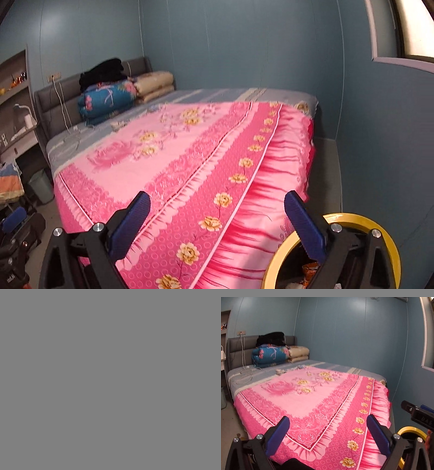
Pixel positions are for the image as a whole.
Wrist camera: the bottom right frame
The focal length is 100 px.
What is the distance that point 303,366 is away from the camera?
54.58 inches

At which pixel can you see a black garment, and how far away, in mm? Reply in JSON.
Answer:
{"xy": [271, 338], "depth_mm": 1361}

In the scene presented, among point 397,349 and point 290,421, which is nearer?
point 290,421

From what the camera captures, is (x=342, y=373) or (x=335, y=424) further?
(x=342, y=373)

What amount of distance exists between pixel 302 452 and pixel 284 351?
1.681m

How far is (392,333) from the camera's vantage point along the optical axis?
1295mm

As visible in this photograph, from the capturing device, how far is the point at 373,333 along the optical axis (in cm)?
149.6

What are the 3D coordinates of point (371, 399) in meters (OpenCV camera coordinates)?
(0.343, 0.119, 0.691)

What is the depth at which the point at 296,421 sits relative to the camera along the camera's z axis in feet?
1.389

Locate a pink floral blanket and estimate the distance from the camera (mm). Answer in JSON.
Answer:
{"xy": [312, 395], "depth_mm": 688}

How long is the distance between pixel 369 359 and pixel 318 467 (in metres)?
1.835

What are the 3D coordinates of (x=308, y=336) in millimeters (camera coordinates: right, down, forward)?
(-469, -1185, 2202)

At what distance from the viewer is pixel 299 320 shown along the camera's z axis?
219.4 centimetres

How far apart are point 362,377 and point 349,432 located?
0.809 meters

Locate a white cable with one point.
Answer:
(244, 358)

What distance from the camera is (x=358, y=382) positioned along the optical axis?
987mm

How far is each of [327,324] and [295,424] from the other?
2.128 metres

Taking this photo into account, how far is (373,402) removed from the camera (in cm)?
64.9

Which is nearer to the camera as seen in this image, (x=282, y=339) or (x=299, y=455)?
(x=299, y=455)

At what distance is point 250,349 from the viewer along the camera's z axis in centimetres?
135.2
